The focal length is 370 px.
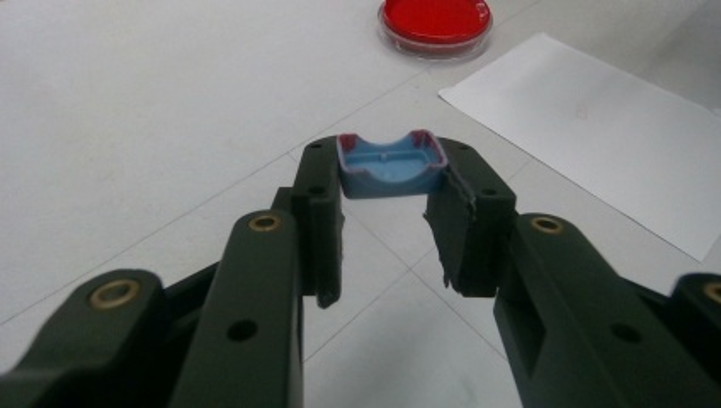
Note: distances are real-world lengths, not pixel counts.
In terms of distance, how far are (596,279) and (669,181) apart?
17.5cm

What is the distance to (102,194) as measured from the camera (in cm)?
18.6

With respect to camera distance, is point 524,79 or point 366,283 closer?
point 366,283

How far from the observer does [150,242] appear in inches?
6.69

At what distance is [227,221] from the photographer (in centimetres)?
17.6

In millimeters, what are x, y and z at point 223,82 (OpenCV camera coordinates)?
(-89, -79, 238)

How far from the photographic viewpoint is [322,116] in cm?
21.8

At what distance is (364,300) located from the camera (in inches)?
6.05

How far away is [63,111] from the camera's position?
8.74 inches

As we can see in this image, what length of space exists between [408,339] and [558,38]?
0.800ft

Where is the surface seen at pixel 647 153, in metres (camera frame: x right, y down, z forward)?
(0.156, -0.027, 0.199)

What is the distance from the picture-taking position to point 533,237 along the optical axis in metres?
0.072

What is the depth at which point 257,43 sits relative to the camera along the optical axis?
10.38 inches

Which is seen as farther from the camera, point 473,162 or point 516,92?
point 516,92

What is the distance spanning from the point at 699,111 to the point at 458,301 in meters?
0.199

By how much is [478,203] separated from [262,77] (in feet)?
0.662

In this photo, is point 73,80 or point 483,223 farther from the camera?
point 73,80

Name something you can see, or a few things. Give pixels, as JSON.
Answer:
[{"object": "blue cap", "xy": [391, 165]}]
